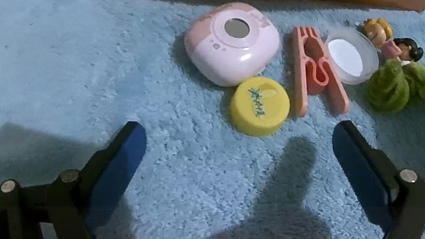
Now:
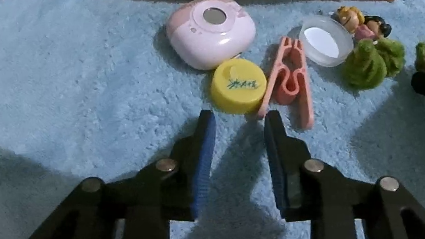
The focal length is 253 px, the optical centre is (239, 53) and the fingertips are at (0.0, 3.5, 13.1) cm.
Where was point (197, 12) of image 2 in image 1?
[218, 24]
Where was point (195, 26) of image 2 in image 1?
[217, 41]
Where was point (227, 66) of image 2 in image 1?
[249, 86]
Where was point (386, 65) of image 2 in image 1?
[410, 91]
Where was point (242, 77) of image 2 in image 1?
[265, 98]
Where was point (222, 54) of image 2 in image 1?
[244, 71]
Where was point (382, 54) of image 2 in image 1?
[408, 79]
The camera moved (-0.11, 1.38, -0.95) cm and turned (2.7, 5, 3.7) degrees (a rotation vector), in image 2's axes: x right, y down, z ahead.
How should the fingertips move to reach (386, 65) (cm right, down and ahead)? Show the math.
Match in image 1: (410, 91)
Lens distortion: too large to triangulate
Estimated depth: about 14.6 cm
Right of the camera: about 9.6 cm
Down from the camera: about 0.8 cm
Offset = (right, down, depth) - fingertips = (9.6, 0.8, 14.6) - (0.0, 3.5, 13.1) = (9.6, -2.7, 1.5) cm
Between the fingers? no
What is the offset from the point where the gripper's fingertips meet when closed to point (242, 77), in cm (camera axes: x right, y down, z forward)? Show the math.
Match in image 1: (265, 98)
Lens distortion: small
Corrected for the turn = (265, 98) rotated by (-2.7, -5, -3.7) degrees = (246, 109)
Disparity in y = 109 - 77 = 32 px
Pixels from centre = 109 - 53 = 56 px
Depth = (focal length * move down - pixels from centre * move ahead) / disparity = (253 * 1.38 - 56 * (-0.95)) / 32 = (349.14 - (-53.2)) / 32 = 402.34 / 32 = 12.6 cm
Right of the camera = (x - centre x) * depth / focal length = (242 - 239) * 12.6 / 253 = 0.1 cm
Down from the camera = (y - centre y) * depth / focal length = (77 - 53) * 12.6 / 253 = 1.2 cm
Offset = (right, down, depth) - fingertips = (0.1, 1.2, 12.6) - (0.0, 3.5, 13.1) = (0.1, -2.3, -0.5) cm
Between the fingers? no
